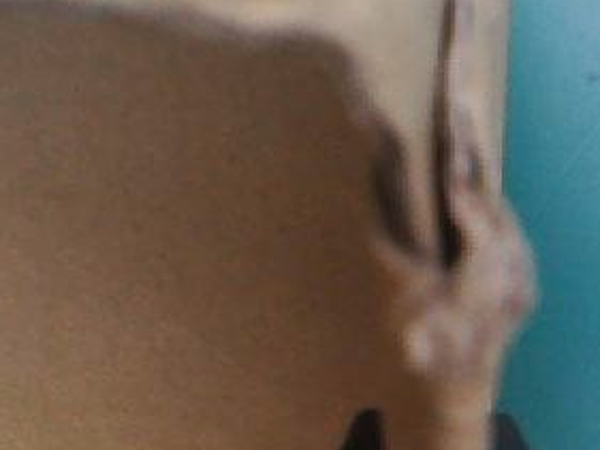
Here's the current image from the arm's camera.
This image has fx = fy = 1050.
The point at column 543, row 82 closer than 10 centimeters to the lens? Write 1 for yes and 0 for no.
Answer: 0
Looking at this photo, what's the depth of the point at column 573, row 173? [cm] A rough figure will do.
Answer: 20 centimeters
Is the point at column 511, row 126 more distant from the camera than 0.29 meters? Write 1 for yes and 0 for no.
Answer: 0
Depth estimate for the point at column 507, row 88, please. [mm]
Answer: 197 millimeters
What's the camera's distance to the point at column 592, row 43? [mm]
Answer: 193 millimeters
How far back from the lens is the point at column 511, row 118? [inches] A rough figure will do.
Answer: 8 inches
